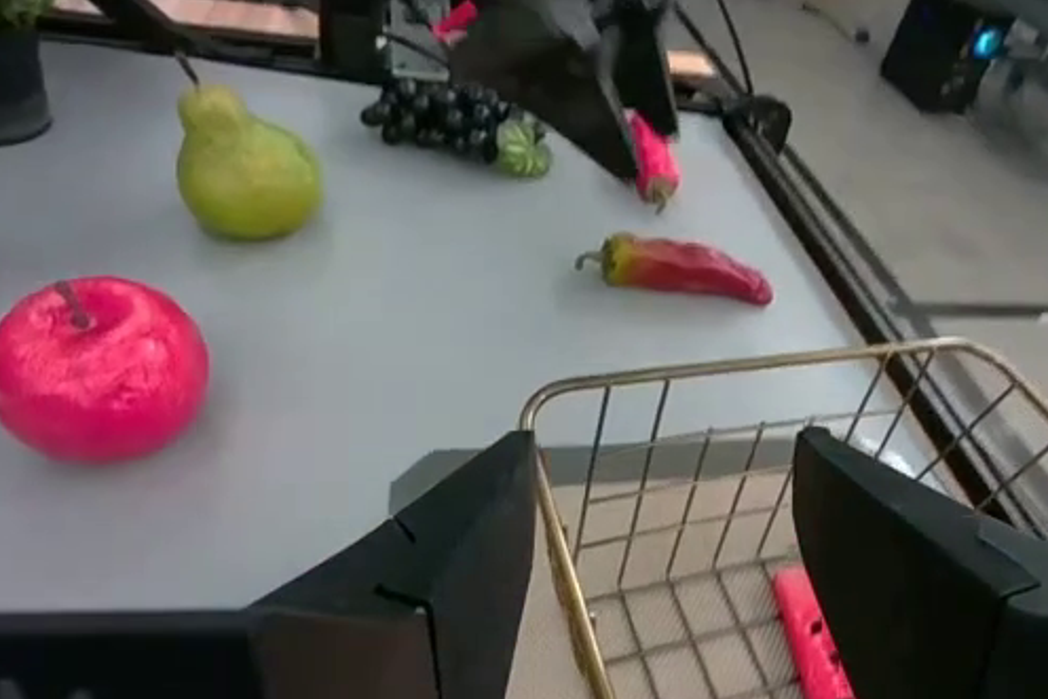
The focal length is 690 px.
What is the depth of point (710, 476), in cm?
38.0
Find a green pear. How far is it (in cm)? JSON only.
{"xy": [250, 178], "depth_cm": 40.6}
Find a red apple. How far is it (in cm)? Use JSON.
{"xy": [96, 355], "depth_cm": 27.6}
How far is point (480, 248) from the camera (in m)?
0.484
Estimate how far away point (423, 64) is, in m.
0.618
